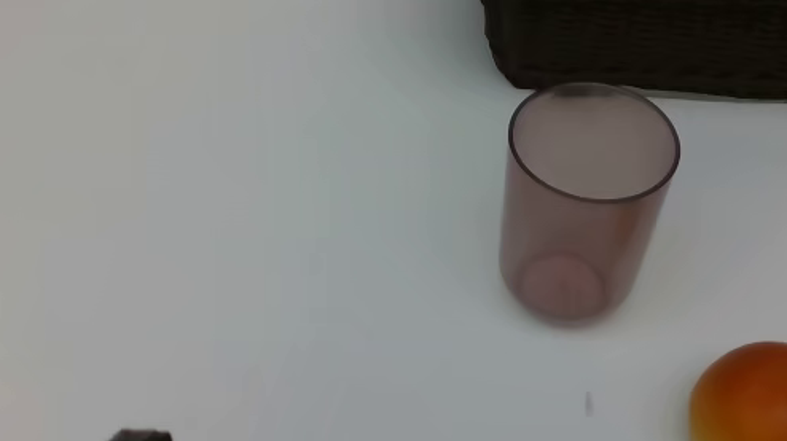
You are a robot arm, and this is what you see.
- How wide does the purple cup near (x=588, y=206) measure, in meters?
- 0.065 m
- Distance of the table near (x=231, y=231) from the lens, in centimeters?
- 48.7 cm
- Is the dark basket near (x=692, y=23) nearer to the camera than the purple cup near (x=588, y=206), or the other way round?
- the purple cup
